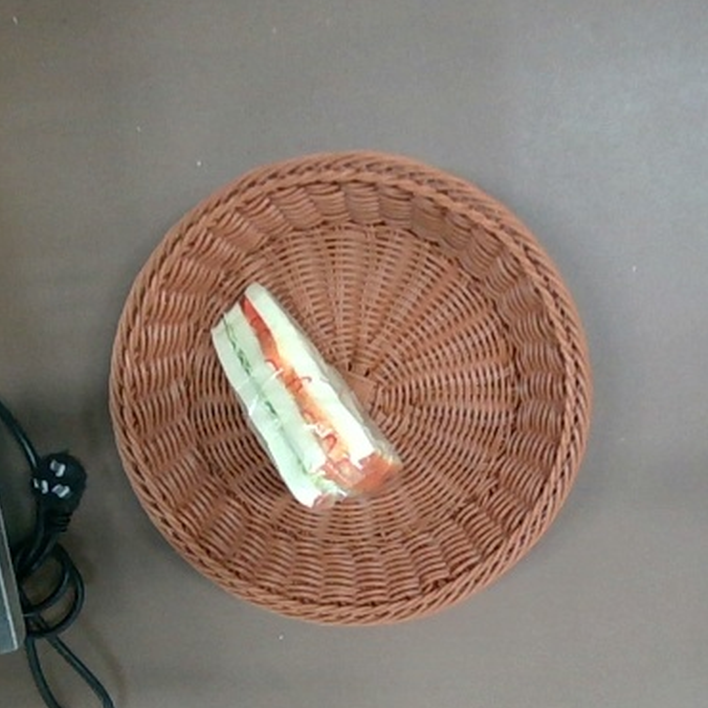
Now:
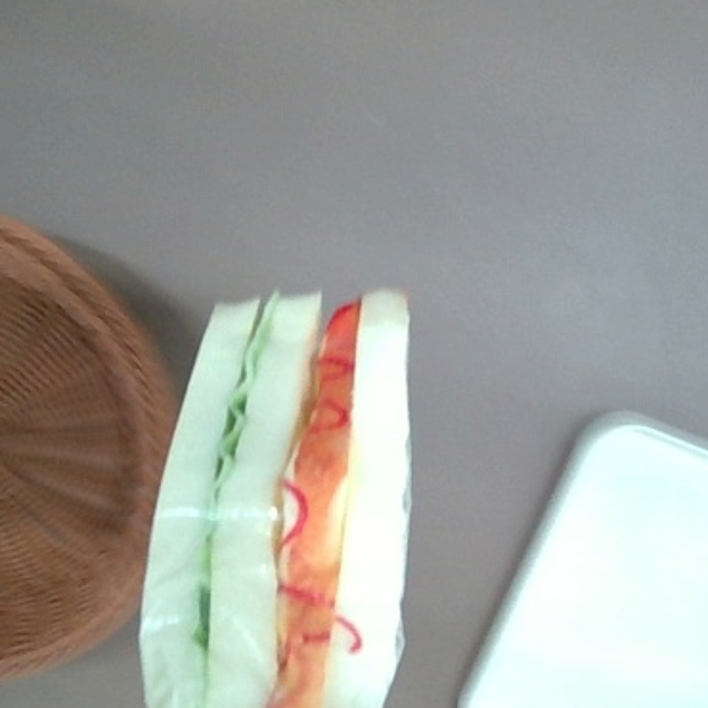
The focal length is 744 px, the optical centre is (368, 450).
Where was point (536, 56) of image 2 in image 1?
out of view
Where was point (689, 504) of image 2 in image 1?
out of view
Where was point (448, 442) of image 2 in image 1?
out of view
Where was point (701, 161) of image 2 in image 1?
out of view
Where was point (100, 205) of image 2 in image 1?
[409, 120]
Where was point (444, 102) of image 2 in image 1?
out of view
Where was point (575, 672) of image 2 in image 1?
out of view
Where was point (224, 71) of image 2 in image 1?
out of view
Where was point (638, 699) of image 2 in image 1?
out of view
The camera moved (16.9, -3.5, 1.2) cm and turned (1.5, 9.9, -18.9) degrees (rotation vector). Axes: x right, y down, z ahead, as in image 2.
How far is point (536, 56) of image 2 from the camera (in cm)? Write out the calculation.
In image 1: out of view, so can't triangulate
Estimated depth ≈ 43.2 cm
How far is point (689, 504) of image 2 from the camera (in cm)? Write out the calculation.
In image 1: out of view, so can't triangulate
Estimated depth ≈ 49.4 cm
